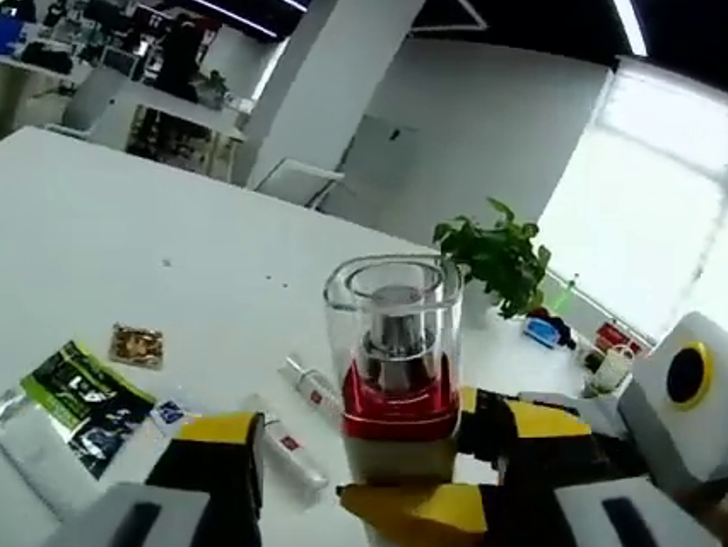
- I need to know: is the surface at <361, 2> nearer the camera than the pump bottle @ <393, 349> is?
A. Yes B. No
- B. No
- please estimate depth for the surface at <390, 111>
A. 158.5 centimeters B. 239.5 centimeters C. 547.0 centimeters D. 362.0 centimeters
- D. 362.0 centimeters
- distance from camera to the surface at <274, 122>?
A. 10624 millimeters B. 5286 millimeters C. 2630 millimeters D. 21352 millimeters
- C. 2630 millimeters
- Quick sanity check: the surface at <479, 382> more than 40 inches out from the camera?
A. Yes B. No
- B. No
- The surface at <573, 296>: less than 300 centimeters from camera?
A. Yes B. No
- A. Yes
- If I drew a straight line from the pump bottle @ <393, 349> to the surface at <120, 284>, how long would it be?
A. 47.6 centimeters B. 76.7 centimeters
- A. 47.6 centimeters
